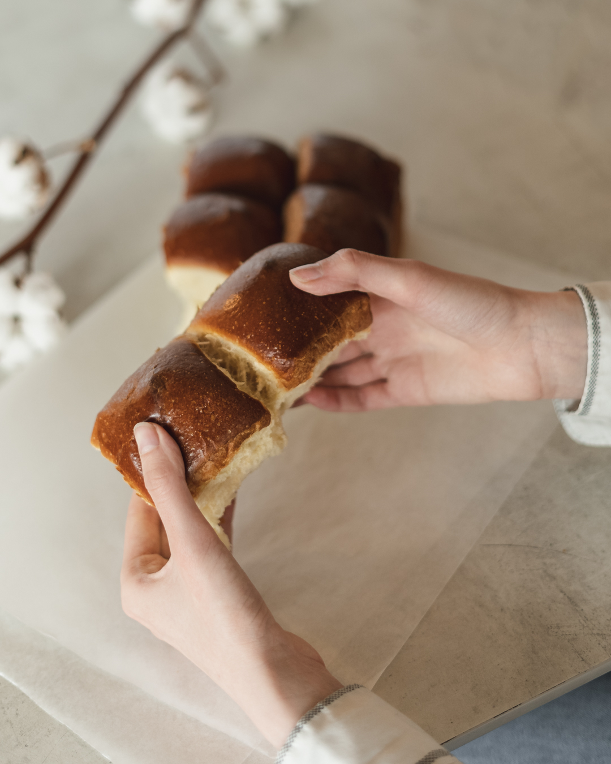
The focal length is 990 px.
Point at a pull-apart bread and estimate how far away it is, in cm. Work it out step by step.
Position in the image: (233, 377)
Opposite edges: (130, 484), (325, 253)
Apparent size = sqrt((325 - 130)^2 + (484 - 253)^2) = 302 px
True size ≈ 13.4 cm
Depth = focal length * true size / apparent size = 990 * 13.4 / 302 = 43.9 cm
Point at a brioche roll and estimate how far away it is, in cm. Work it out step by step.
Position in the image: (193, 425)
Opposite edges: (121, 385), (257, 464)
Apparent size = sqrt((257 - 121)^2 + (464 - 385)^2) = 157 px
True size ≈ 6.8 cm
Depth = focal length * true size / apparent size = 990 * 6.8 / 157 = 42.9 cm
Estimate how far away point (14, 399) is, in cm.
55.4
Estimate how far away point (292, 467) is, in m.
0.534
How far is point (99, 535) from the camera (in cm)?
50.9
